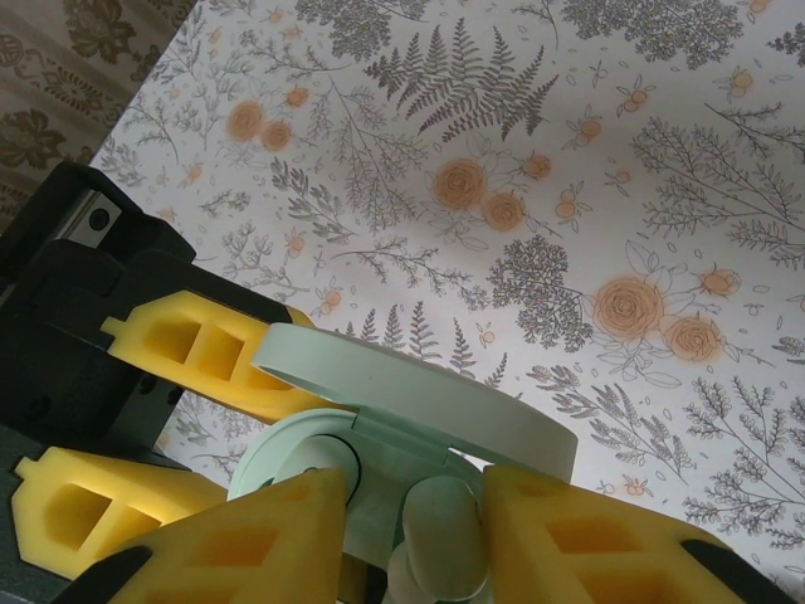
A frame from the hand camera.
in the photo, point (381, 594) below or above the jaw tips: below
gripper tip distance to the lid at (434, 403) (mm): 23
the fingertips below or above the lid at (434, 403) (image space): below
